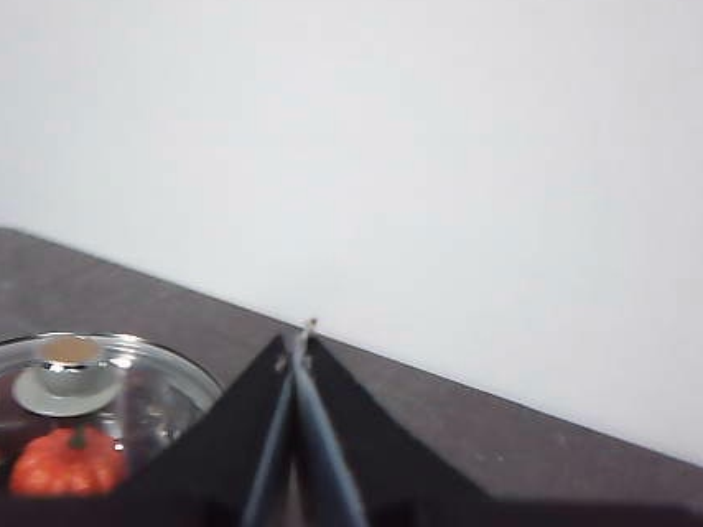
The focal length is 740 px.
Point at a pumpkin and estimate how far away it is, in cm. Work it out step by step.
Position in the image: (69, 465)
Edges: (17, 461), (125, 461)
Size in the image = 125 - 17 = 108 px
True size ≈ 7.7 cm
Depth = focal length × true size / size in the image = 740 × 7.7 / 108 = 52.8 cm
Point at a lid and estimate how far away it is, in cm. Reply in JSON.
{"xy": [53, 415], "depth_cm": 48.4}
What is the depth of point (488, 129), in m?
0.803
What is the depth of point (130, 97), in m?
1.007
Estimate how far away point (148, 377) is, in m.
0.616
